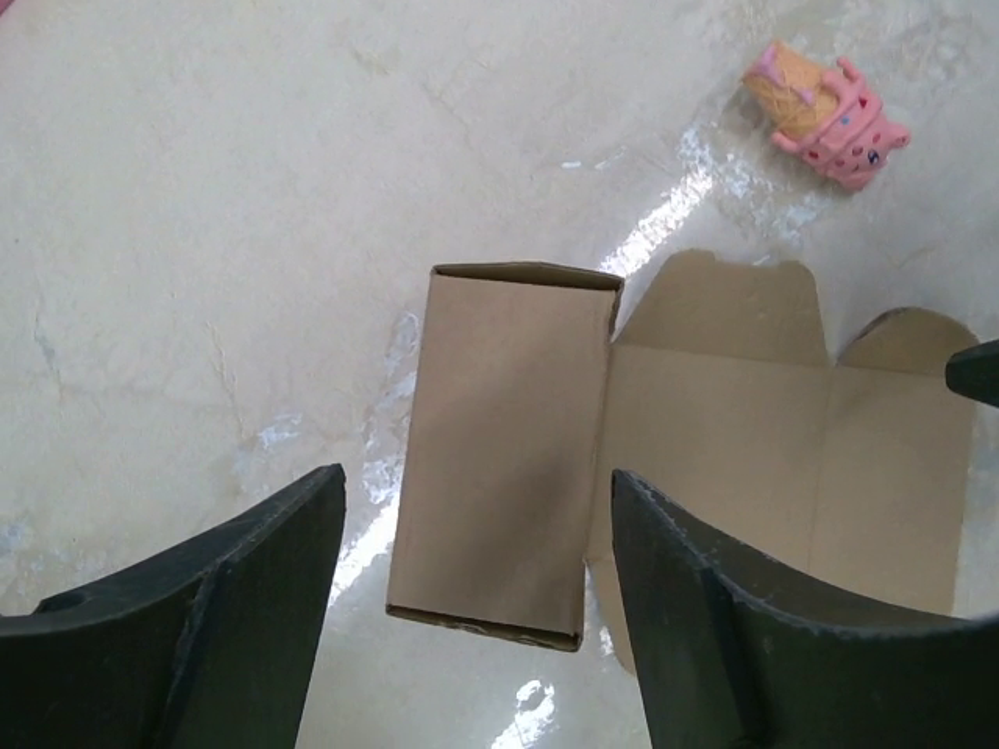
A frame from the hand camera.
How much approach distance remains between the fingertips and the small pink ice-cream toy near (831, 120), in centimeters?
16.3 cm
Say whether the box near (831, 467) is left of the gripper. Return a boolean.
false
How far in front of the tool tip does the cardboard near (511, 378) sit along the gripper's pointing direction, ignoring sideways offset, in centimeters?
4.4 cm
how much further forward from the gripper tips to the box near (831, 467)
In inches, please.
2.8 in
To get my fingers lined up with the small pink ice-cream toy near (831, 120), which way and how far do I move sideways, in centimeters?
right: 14.2 cm
